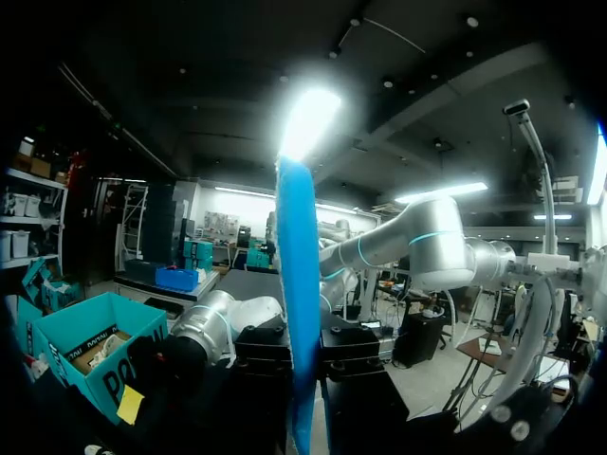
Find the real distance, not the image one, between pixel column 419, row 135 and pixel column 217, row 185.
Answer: My estimate is 4.67 m.
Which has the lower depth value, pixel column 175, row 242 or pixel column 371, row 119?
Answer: Pixel column 175, row 242 is nearer the lens.
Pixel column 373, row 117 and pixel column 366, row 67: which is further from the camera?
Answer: Pixel column 373, row 117 sits farther back.
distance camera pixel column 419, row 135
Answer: About 2.72 m from the camera.
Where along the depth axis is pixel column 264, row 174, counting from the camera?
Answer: About 4.91 m.
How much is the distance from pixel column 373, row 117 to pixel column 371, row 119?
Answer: I get 0.07 m.
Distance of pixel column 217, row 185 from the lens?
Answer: 4.72 m or so.
